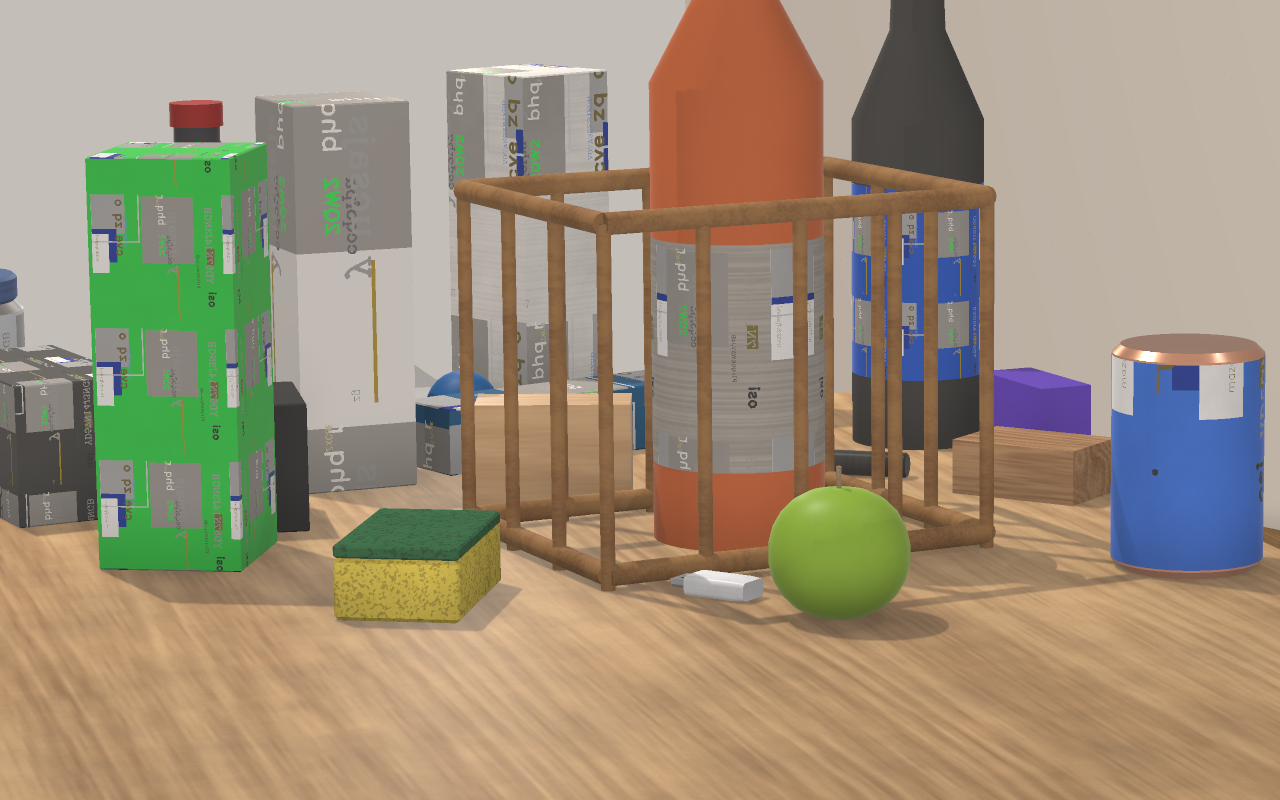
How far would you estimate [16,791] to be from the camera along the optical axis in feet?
5.120

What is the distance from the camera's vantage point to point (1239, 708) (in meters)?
1.669

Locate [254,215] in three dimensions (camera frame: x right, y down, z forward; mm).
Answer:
(-192, -92, 1982)

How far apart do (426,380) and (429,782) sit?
3.622 metres

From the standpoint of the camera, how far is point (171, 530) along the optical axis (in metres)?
1.968

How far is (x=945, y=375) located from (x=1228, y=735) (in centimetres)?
67.0

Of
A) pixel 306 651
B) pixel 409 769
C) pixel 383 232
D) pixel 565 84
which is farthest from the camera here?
pixel 565 84

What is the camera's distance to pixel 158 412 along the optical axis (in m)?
1.959

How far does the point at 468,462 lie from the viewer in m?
2.054

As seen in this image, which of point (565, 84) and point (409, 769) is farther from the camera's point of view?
point (565, 84)

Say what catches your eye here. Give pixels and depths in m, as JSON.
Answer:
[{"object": "plug", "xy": [720, 585], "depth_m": 1.887}, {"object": "box", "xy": [46, 437], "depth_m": 2.083}]

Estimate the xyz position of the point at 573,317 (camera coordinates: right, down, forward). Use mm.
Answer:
(-39, -48, 2335)

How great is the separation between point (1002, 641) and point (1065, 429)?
418 millimetres

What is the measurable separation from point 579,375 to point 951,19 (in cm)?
507.6

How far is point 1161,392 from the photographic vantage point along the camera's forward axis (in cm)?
190.8

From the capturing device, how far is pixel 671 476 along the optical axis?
2.011m

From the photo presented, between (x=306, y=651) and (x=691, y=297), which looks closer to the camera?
(x=306, y=651)

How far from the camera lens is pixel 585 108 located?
2323 millimetres
